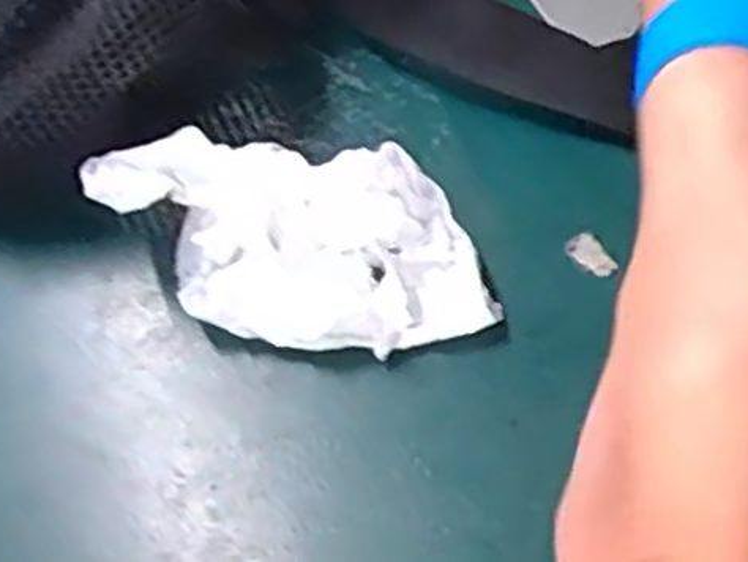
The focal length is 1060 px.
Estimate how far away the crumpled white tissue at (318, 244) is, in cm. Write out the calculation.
Edges: (85, 196), (461, 225)
Physical span ≈ 10.1 cm
Apparent span = sqrt((461 - 85)^2 + (225 - 196)^2) = 377 px
Distance = focal length * physical span / apparent span = 1060 * 10.1 / 377 = 28.4 cm
